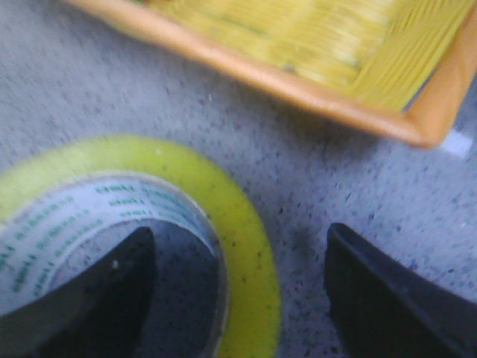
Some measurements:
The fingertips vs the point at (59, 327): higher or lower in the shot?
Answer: higher
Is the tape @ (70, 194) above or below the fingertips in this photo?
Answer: above
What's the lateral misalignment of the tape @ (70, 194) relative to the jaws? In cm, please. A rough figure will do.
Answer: 6 centimeters to the left
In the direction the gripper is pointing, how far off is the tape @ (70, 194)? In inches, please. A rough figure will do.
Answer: 1 inch
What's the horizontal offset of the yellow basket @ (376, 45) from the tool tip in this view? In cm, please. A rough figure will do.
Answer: 7 centimeters to the right
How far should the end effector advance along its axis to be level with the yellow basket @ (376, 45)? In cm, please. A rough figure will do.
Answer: 9 centimeters
